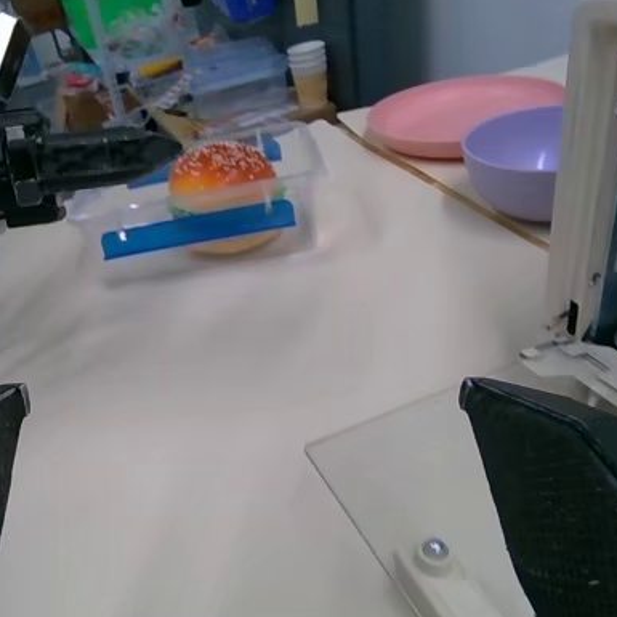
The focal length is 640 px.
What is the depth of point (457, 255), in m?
0.442
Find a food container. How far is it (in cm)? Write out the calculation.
Location: (138, 236)
Endpoints: (80, 231), (314, 183)
Size in the image = √((314 − 80)² + (231 − 183)²) = 239 px
Actual size ≈ 17.9 cm
Distance = focal length × actual size / size in the image = 640 × 17.9 / 239 = 47.9 cm
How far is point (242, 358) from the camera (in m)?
0.397
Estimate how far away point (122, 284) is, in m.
0.509
